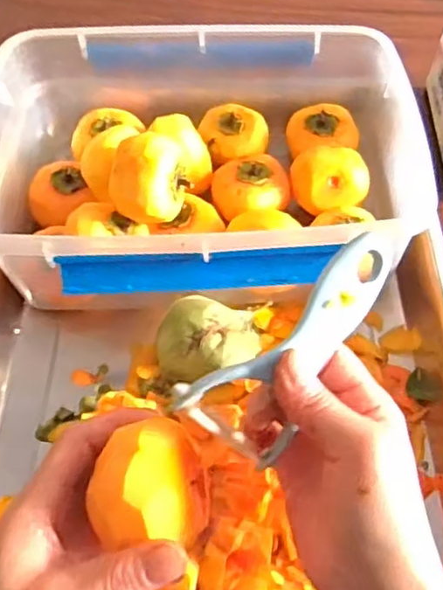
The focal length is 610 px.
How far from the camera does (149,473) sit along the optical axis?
0.864 feet

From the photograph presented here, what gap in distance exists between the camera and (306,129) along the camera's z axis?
51.0cm

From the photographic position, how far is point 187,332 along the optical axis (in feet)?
1.37

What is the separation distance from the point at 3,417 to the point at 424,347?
0.29m

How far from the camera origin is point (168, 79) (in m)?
0.53

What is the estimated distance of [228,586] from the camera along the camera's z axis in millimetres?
350

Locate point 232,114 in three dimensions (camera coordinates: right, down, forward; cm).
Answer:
(1.0, -15.2, 50.7)

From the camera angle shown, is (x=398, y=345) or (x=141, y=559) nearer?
(x=141, y=559)

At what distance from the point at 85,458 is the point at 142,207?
17.8 cm

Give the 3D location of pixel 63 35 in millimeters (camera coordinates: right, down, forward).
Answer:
(-123, -205, 487)

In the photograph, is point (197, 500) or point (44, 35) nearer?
point (197, 500)

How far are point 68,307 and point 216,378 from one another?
0.24 meters

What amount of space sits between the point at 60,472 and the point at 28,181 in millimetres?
280

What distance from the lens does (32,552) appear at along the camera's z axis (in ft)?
0.87

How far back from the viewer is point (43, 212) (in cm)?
48.0

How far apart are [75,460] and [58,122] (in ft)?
1.16

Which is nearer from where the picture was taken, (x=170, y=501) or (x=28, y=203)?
(x=170, y=501)

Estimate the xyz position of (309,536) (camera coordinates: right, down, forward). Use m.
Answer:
(0.039, 0.105, 0.268)

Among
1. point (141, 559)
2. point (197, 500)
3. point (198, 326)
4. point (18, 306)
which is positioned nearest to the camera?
point (141, 559)

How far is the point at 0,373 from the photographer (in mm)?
443

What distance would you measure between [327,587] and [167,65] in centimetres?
41.6

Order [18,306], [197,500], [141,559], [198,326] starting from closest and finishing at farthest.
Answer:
[141,559]
[197,500]
[198,326]
[18,306]

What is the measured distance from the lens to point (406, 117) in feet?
1.45
